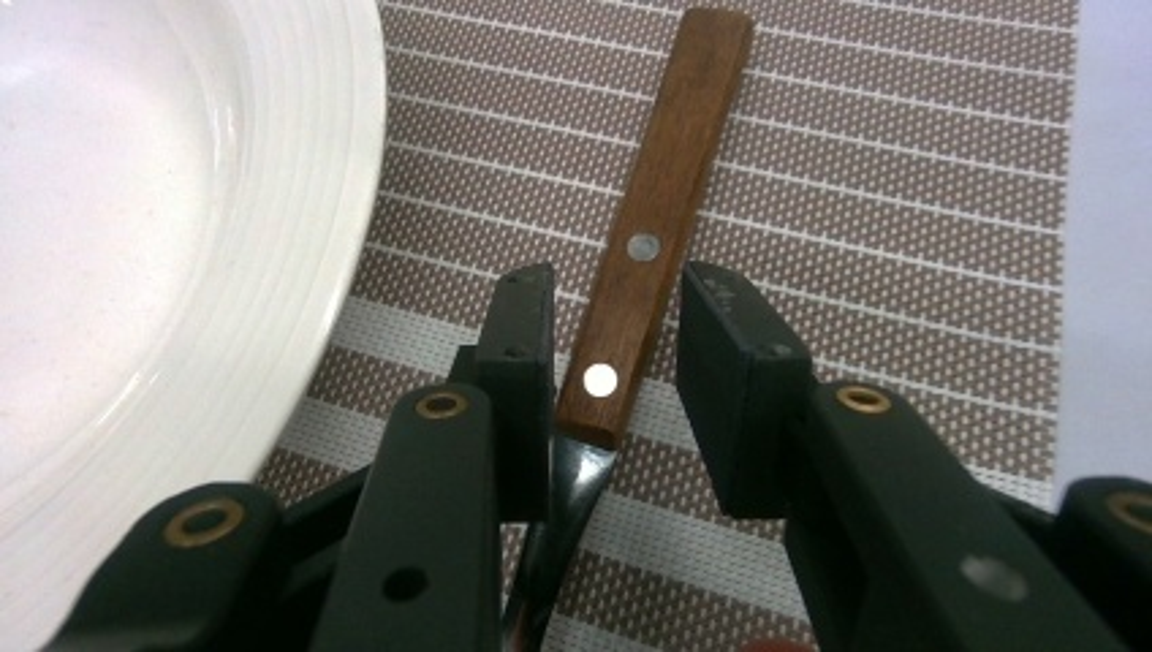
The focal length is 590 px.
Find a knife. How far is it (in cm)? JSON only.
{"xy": [650, 234], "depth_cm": 11.5}
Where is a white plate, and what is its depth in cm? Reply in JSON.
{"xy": [194, 107], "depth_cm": 13.2}
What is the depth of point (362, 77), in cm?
10.0
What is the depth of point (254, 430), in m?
0.083
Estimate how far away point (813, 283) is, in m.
0.120
